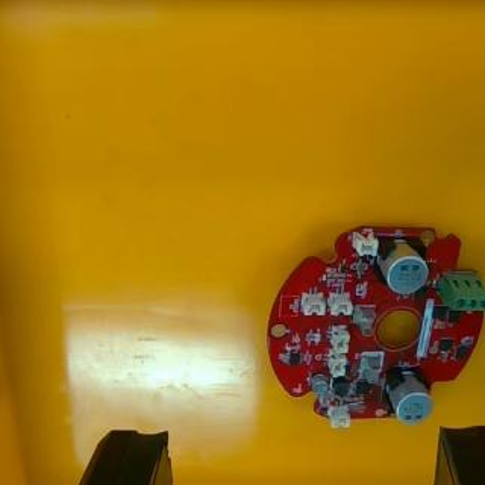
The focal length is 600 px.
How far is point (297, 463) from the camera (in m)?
0.28
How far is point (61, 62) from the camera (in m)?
0.21
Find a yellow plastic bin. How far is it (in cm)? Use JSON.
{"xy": [182, 34], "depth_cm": 21.3}
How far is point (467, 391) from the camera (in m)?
0.27
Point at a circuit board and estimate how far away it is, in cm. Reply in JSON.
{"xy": [382, 323], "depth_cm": 24.3}
